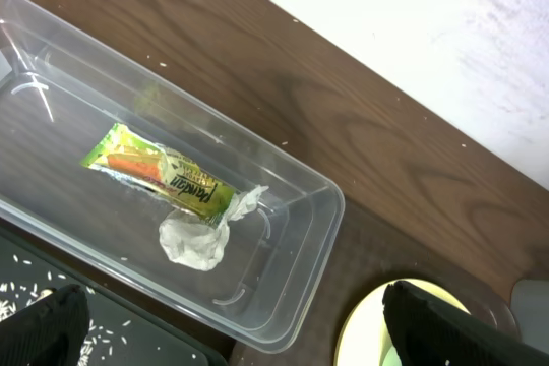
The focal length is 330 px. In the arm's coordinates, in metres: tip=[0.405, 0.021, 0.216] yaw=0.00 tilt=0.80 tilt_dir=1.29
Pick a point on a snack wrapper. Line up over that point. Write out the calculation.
Snack wrapper: at (156, 168)
Going straight down, the gripper lands at: (162, 290)
Offset right in the picture ~ -0.016 m
Offset up in the picture ~ 0.107 m
Picture right, in the arm's axes = (cos(yaw), sin(yaw)) = (cos(0.00), sin(0.00)) = (1.000, 0.000)
Picture up, in the arm's axes = (-sin(yaw), cos(yaw)) = (0.000, 1.000)
Move = offset right * picture right + offset up * picture up = -0.016 * (1.000, 0.000) + 0.107 * (0.000, 1.000) = (-0.016, 0.107) m
New position = tip + move = (0.405, 0.021) + (-0.016, 0.107) = (0.389, 0.128) m
Length of the move = sqrt((-0.016)**2 + 0.107**2) = 0.108 m
Lined up before the move (within 0.02 m)? 0.108 >= 0.02, so no
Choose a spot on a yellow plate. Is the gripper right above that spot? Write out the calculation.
Yellow plate: at (364, 341)
Going straight down, the gripper lands at: (162, 290)
Offset right in the picture ~ 0.201 m
Offset up in the picture ~ -0.046 m
Picture right, in the arm's axes = (cos(yaw), sin(yaw)) = (cos(0.00), sin(0.00)) = (1.000, 0.000)
Picture up, in the arm's axes = (-sin(yaw), cos(yaw)) = (0.000, 1.000)
Move = offset right * picture right + offset up * picture up = 0.201 * (1.000, 0.000) + (-0.046) * (0.000, 1.000) = (0.201, -0.046) m
New position = tip + move = (0.405, 0.021) + (0.201, -0.046) = (0.606, -0.025) m
Length of the move = sqrt(0.201**2 + (-0.046)**2) = 0.206 m
Lined up (within 0.02 m)? 0.206 >= 0.02, so no
